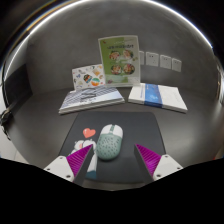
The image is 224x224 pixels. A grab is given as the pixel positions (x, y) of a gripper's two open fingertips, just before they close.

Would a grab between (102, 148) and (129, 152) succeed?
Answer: No

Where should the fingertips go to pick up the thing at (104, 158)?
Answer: [[95, 140], [125, 144]]

